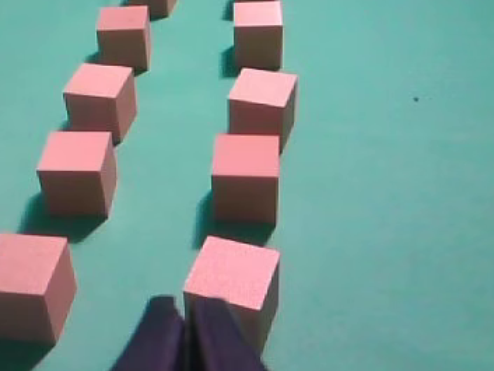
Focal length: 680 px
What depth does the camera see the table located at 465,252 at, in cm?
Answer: 29.4 cm
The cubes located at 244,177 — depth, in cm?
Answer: 29.8 cm
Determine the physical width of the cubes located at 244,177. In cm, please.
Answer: 2.8 cm
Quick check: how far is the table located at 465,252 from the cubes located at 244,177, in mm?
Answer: 99 mm
